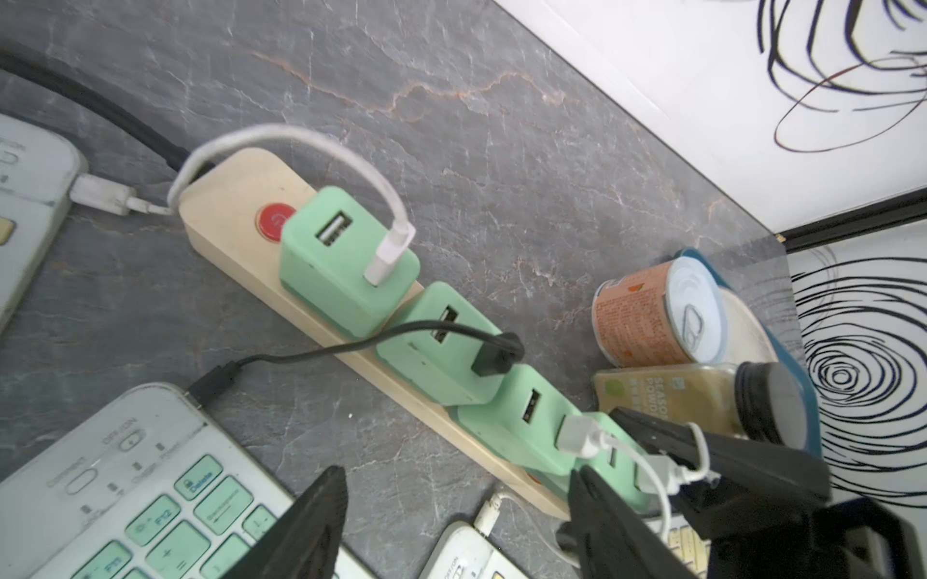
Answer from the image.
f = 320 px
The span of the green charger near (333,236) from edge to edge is 4 cm.
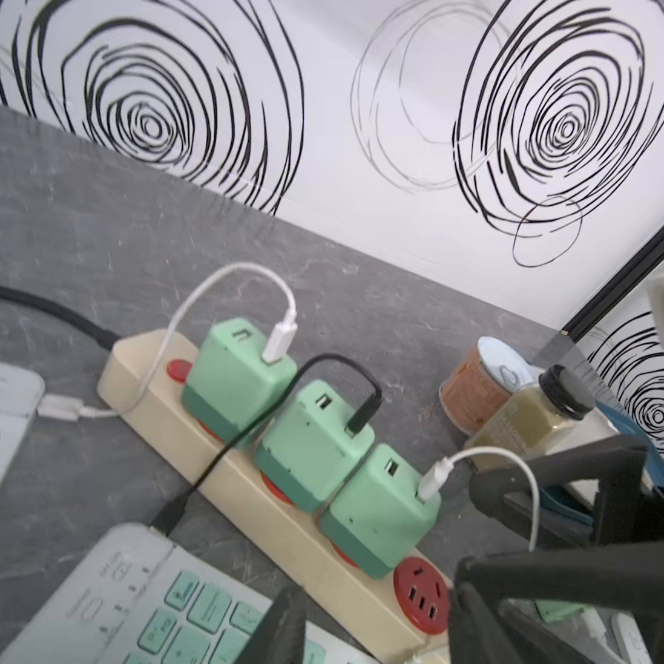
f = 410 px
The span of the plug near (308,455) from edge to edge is 5 cm.
